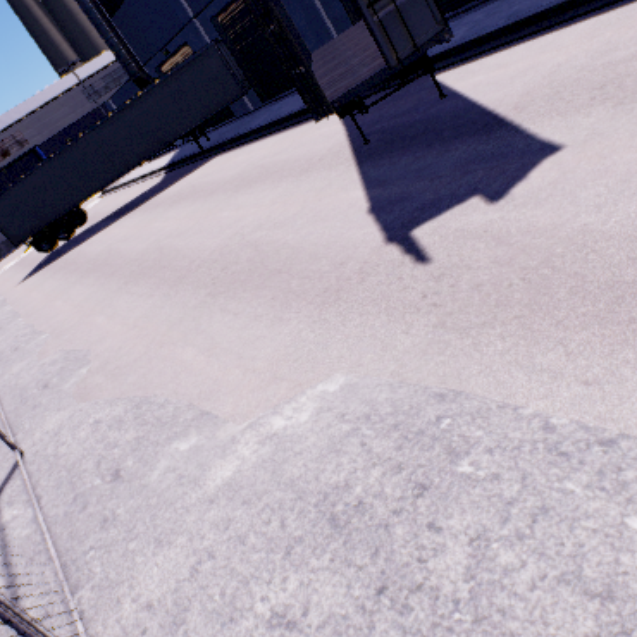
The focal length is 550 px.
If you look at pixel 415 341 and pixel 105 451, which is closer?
pixel 415 341

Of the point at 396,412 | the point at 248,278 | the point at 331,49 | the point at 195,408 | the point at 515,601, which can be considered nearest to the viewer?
the point at 515,601

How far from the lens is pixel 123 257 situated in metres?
15.7

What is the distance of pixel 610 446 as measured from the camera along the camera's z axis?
3177 millimetres

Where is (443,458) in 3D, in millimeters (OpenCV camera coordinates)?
(789, 880, 3664)

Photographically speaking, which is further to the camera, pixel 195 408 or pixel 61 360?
pixel 61 360

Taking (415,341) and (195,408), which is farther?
(195,408)

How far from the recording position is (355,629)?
3.09 meters

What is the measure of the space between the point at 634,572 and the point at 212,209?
42.5ft

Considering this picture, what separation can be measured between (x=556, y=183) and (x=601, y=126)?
1108 millimetres

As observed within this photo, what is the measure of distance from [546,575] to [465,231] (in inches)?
153

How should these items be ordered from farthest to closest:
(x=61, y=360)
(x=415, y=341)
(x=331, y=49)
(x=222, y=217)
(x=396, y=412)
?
1. (x=331, y=49)
2. (x=222, y=217)
3. (x=61, y=360)
4. (x=415, y=341)
5. (x=396, y=412)

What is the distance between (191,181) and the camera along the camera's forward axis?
20209 mm

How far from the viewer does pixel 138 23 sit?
2843 centimetres

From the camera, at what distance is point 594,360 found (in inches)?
147

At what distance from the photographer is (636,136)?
220 inches

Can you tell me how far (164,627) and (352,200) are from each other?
21.4ft

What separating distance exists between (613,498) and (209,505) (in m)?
2.93

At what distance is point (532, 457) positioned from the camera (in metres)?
3.33

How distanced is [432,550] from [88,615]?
2.80 metres

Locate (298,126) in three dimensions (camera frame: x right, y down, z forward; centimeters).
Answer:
(-65, -610, 1691)

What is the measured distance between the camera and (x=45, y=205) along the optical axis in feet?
81.5

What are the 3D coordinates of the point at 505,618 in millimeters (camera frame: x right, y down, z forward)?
(857, 1377, 2735)
